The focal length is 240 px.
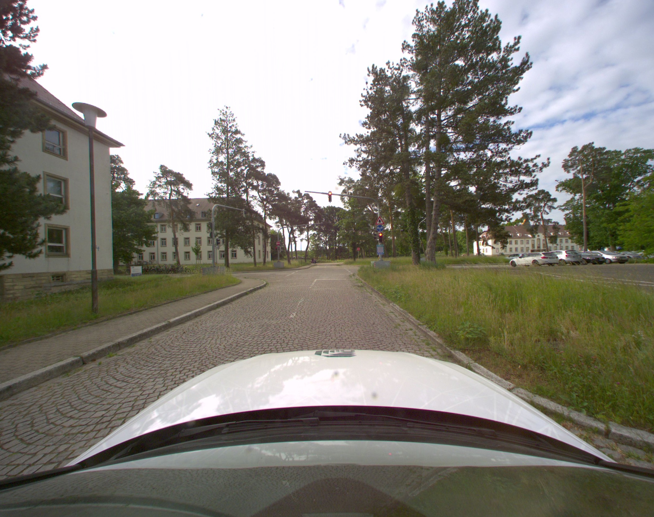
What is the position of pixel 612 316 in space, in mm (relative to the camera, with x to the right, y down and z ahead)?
(4123, 854, 3590)

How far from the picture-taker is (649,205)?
863 inches

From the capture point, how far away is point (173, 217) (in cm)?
5042

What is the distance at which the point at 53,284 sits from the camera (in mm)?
16720

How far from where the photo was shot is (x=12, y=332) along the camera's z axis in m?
4.66

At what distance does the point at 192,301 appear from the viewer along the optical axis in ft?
29.5

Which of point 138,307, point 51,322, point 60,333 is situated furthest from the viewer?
point 138,307

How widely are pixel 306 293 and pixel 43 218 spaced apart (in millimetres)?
9074

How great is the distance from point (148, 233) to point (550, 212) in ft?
346

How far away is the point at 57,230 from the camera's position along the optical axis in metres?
19.8

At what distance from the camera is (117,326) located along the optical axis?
18.8 feet

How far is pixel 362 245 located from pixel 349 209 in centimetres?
868

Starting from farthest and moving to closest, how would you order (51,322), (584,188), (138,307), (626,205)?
(584,188)
(626,205)
(138,307)
(51,322)

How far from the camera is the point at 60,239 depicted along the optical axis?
20.0 metres

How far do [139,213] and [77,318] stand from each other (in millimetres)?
33695

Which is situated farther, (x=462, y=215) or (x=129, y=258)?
(x=129, y=258)

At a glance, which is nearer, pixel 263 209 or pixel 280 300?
pixel 280 300

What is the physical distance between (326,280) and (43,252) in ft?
44.2

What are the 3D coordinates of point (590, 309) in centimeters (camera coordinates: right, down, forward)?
(493, 99, 465)

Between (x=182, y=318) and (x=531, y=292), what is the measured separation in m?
8.56

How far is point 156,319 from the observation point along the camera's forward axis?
21.2 ft

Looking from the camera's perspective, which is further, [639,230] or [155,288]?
[639,230]

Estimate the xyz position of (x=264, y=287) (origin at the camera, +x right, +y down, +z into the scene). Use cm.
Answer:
(-398, 178, 1453)
